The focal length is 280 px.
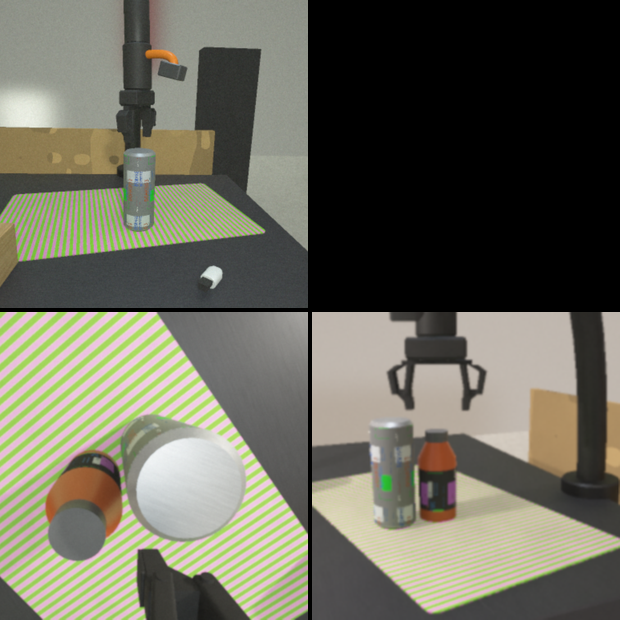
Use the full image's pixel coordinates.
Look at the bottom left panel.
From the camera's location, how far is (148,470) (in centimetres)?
11.9

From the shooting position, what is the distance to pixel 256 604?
306 millimetres

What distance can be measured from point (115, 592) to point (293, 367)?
26.6cm

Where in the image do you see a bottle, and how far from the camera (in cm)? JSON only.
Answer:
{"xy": [84, 505], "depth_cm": 14.1}

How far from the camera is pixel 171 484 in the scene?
0.398ft

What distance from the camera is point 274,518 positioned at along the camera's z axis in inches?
11.26

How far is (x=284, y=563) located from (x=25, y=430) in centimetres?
28.1

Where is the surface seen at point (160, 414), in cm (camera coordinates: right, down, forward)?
(0.5, -4.5, 24.8)

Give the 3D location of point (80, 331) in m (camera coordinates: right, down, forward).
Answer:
(-0.060, -0.111, 0.223)

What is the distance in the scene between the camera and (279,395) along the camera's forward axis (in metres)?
0.260

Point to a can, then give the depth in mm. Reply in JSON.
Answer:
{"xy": [180, 478], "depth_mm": 121}

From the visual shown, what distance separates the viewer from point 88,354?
0.228m

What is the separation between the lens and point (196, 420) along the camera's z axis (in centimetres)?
25.3

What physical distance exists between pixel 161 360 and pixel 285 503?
0.176 metres

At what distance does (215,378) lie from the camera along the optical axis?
0.249 meters

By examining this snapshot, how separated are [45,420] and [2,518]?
103 millimetres
